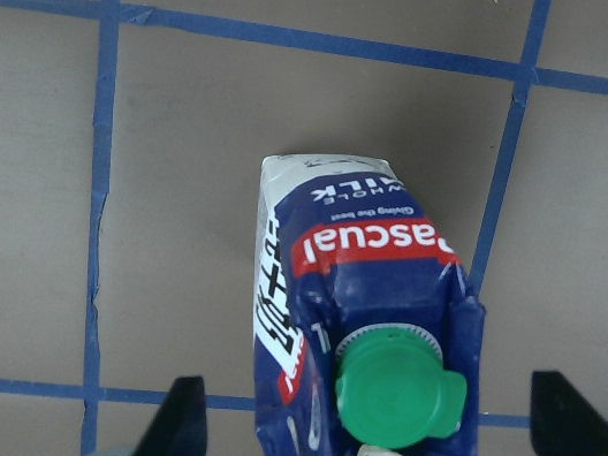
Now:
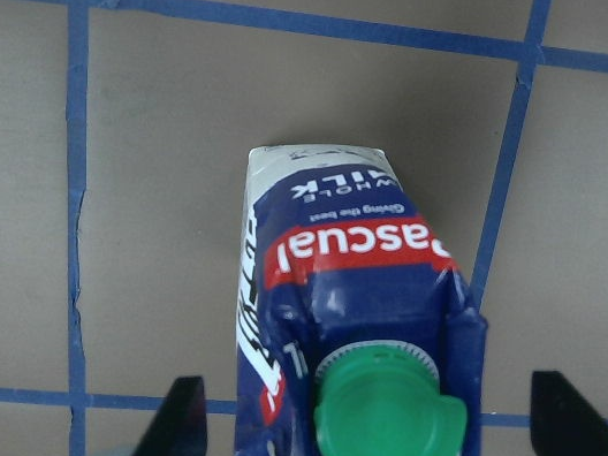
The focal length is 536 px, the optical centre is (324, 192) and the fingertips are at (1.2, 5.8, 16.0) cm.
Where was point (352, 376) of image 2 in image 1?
[368, 353]
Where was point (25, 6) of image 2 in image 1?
[60, 20]
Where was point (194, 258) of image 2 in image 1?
[208, 259]
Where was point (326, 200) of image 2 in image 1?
[344, 203]
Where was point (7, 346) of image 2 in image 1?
[27, 340]
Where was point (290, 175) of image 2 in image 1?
[309, 181]
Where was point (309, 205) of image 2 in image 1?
[329, 206]
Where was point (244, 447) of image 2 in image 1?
[265, 423]
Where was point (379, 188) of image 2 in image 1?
[391, 192]
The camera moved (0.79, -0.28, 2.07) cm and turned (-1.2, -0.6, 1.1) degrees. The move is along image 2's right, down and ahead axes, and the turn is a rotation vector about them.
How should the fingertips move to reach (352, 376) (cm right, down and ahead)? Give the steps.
In image 1: (368, 353)
Lens distortion: small
With the camera's turn undone = (368, 353) rotated by (1.2, 0.6, -1.1) degrees = (376, 340)
Parallax in y = 340 − 376 = -36 px
Pixels from centre = 340 − 192 = 148 px
Depth = (focal length × move down − pixels from centre × move ahead) / parallax = (536 × (-0.28) − 148 × 2.07) / (-36) = (-150.08 − 306.36) / (-36) = -456.44 / (-36) = 12.7 cm
Right of the camera = (x − centre x) × depth / focal length = (352 − 324) × 12.7 / 536 = 0.7 cm
Down from the camera = (y − centre y) × depth / focal length = (376 − 192) × 12.7 / 536 = 4.4 cm
From the fingertips = (right, down, depth) − fingertips = (0.7, 4.4, 12.7) − (1.2, 5.8, 16.0) = (-0.5, -1.4, -3.3) cm
Between the fingers? maybe
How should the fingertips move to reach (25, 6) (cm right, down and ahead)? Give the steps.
In image 1: (60, 20)
Lens distortion: small
With the camera's turn undone = (60, 20) rotated by (1.2, 0.6, -1.1) degrees = (62, 14)
Parallax in x = 62 − 25 = 37 px
Pixels from centre = 62 − 324 = -262 px
Depth = (focal length × move right − pixels from centre × move ahead) / parallax = (536 × 0.79 − (-262) × 2.07) / 37 = (423.44 − (-542.34)) / 37 = 965.78 / 37 = 26.1 cm
Right of the camera = (x − centre x) × depth / focal length = (25 − 324) × 26.1 / 536 = -14.6 cm
Down from the camera = (y − centre y) × depth / focal length = (6 − 192) × 26.1 / 536 = -9.1 cm
From the fingertips = (right, down, depth) − fingertips = (-14.6, -9.1, 26.1) − (1.2, 5.8, 16.0) = (-15.8, -14.9, 10.1) cm
Between the fingers? no
